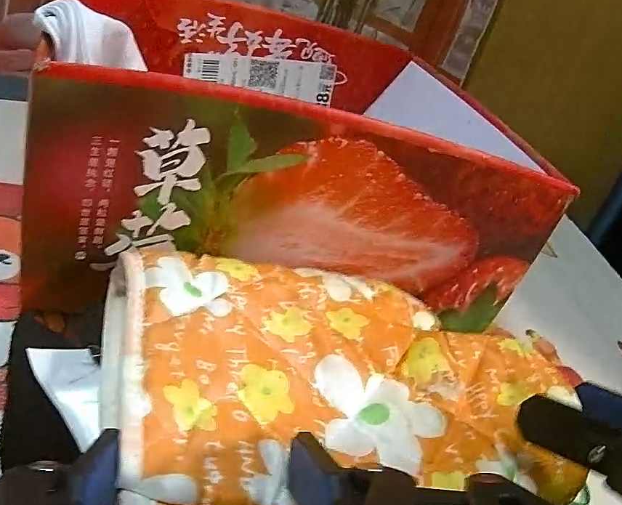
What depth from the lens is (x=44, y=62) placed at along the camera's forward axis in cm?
17.2

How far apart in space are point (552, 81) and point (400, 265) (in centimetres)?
58.9

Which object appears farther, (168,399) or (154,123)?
(154,123)

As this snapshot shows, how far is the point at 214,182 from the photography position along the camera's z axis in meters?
0.225

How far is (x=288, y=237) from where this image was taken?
0.257 m

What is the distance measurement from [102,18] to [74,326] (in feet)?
0.469

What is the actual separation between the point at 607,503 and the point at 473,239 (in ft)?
0.627

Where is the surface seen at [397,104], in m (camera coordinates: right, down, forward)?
(0.077, -0.127, 0.452)

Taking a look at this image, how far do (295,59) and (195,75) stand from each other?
0.083 metres

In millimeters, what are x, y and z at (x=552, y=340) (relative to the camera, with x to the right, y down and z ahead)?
(200, 65, 406)

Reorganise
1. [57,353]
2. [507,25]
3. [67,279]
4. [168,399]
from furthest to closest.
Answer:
1. [507,25]
2. [67,279]
3. [57,353]
4. [168,399]

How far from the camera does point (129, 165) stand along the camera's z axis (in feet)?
0.679

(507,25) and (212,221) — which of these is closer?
(212,221)

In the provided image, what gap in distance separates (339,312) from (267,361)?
0.046m

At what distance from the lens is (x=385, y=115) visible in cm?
45.7

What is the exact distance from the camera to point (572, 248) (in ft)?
1.970

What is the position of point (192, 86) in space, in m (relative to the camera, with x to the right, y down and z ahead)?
(-0.043, -0.064, 0.196)

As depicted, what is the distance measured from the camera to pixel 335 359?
0.195 metres

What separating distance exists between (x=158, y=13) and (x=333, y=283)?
263 millimetres

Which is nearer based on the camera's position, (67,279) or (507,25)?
(67,279)

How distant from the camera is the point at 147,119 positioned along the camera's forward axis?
197 millimetres

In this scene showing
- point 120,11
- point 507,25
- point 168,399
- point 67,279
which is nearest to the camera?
point 168,399

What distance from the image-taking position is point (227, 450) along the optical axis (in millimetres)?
150
